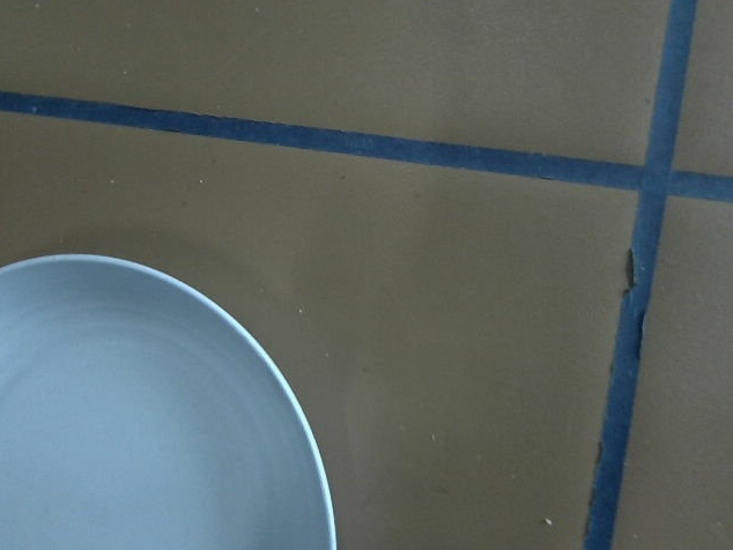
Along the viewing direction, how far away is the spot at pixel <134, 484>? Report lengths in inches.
Estimated at 9 inches.
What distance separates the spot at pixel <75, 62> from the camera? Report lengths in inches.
10 inches or so.
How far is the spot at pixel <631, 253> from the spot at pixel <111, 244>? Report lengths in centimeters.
About 23 centimeters, straight-line.
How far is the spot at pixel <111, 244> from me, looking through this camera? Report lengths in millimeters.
Maybe 253 millimeters.
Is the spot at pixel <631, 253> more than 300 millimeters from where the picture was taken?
no
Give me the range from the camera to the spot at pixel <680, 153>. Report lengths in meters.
0.21 meters, roughly.
